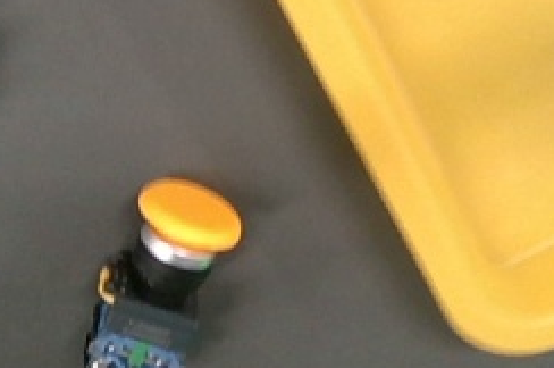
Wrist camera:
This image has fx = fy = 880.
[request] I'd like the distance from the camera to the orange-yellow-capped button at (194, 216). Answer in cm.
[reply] 31.5 cm
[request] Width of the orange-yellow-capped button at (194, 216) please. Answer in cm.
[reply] 3.9 cm
